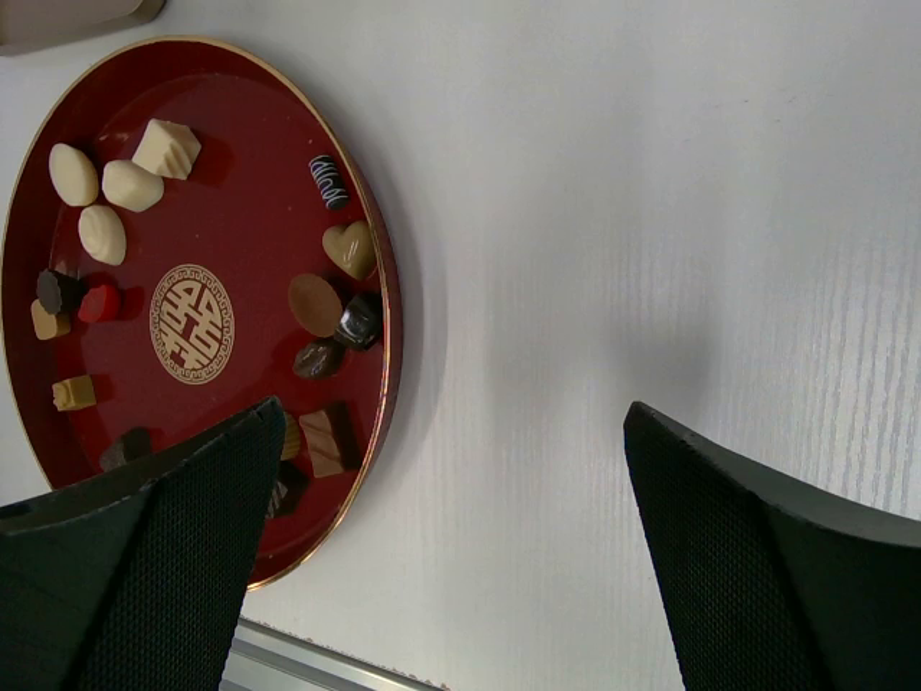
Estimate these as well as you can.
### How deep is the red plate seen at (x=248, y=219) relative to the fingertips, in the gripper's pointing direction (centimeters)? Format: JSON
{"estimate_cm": 16.3}

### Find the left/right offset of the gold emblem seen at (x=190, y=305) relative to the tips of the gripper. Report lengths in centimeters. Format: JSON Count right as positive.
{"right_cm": -15.6}

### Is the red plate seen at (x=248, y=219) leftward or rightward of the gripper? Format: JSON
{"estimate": "left"}

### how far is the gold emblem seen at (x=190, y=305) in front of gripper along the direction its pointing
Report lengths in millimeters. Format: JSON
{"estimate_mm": 143}

